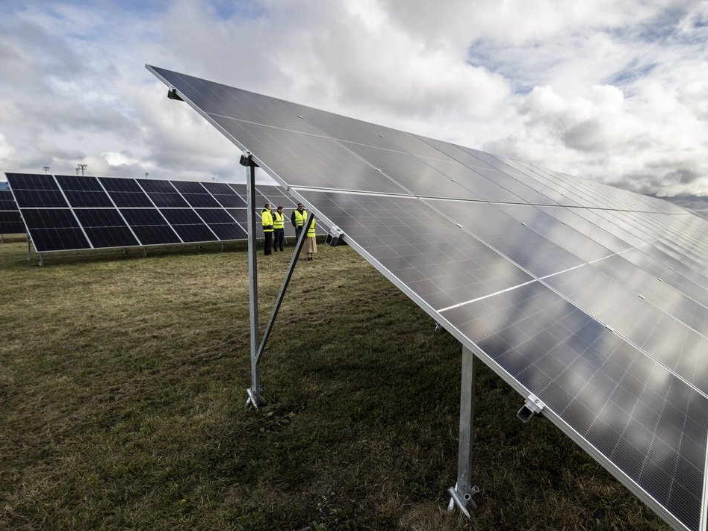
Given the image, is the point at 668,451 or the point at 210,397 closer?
the point at 668,451

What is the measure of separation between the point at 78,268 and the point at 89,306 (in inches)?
214

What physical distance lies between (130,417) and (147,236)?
12863 mm

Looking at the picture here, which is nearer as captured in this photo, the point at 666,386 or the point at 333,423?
the point at 666,386

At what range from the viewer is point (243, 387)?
18.8 feet

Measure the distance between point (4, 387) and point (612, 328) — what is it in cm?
762

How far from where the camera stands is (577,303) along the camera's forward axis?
3.43m

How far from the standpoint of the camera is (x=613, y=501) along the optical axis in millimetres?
3496

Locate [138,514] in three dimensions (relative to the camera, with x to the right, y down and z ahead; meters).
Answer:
(-1.83, 2.14, 3.53)

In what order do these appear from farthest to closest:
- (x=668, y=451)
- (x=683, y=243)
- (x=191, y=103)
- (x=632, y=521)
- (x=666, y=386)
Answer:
(x=683, y=243) → (x=191, y=103) → (x=632, y=521) → (x=666, y=386) → (x=668, y=451)

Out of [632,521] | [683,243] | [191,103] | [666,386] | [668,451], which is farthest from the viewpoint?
[683,243]

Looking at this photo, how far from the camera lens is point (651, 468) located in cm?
199

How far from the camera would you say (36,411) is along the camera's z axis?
17.1ft

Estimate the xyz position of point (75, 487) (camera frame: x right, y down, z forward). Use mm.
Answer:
(-2591, 2079, 3900)

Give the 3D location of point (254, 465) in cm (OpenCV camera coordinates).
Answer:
(-101, 205, 411)

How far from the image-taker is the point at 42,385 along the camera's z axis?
586cm

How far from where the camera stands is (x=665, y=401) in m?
2.54

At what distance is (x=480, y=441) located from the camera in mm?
4407

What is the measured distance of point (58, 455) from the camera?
4.38 metres

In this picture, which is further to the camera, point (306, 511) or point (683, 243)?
point (683, 243)

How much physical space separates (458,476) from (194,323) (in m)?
6.74

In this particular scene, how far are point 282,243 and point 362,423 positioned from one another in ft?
50.1

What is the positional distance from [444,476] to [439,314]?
226 centimetres
